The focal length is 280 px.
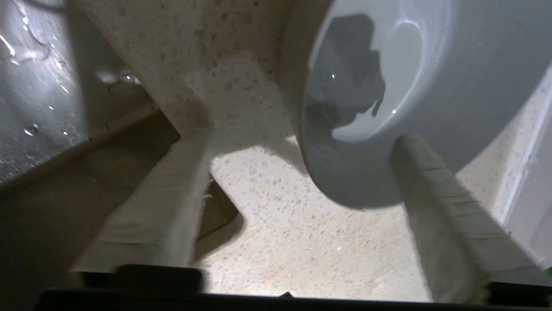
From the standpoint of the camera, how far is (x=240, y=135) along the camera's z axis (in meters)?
0.15

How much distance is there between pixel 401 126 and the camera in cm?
17.6

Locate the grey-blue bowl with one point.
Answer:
(431, 86)
